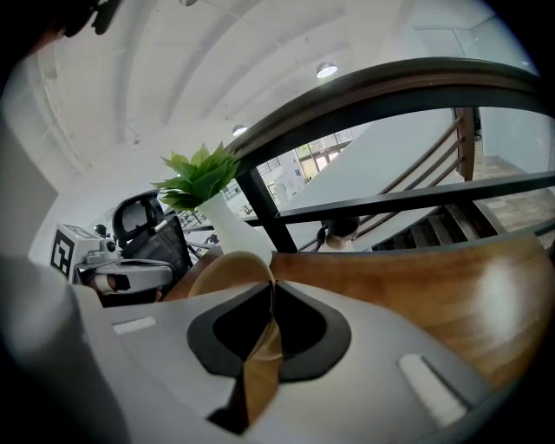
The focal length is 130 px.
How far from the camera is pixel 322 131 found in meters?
0.194

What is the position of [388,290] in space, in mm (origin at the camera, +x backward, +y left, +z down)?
(-142, -166, 105)

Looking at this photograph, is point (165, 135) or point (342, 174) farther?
point (165, 135)

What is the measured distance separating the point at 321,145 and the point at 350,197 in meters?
6.432

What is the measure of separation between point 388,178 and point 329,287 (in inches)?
69.81

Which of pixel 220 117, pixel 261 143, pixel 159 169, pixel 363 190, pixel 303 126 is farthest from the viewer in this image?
pixel 220 117

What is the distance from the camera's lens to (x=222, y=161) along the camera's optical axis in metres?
0.202

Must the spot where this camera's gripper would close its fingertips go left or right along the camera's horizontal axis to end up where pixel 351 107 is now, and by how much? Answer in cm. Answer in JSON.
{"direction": "right", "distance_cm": 12.0}

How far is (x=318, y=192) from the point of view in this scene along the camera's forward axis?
74.88 inches

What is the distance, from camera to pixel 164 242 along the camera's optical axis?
0.593 meters

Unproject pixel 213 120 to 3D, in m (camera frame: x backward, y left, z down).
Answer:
(-4.389, 2.488, -3.963)

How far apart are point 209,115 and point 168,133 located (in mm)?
1625

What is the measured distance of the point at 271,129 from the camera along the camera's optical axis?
0.711 ft

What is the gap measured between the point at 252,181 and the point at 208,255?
0.371m

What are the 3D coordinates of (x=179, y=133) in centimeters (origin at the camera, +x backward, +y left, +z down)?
(-357.9, 338.7, -300.8)

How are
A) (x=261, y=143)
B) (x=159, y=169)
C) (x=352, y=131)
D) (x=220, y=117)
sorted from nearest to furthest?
(x=261, y=143) < (x=159, y=169) < (x=220, y=117) < (x=352, y=131)

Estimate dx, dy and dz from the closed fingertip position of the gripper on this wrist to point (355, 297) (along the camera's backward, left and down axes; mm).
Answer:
(-55, -128, 67)

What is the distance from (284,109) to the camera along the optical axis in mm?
194

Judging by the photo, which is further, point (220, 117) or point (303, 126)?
point (220, 117)

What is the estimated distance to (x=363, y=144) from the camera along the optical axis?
122.6 cm

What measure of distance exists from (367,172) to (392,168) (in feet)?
1.011

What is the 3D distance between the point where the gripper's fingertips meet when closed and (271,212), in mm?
281

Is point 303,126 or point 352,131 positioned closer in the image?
point 303,126

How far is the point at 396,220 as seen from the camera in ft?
4.762

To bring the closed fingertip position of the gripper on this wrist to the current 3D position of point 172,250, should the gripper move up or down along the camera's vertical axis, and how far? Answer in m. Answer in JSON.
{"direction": "down", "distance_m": 0.142}

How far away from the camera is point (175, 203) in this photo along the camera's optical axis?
0.203 metres
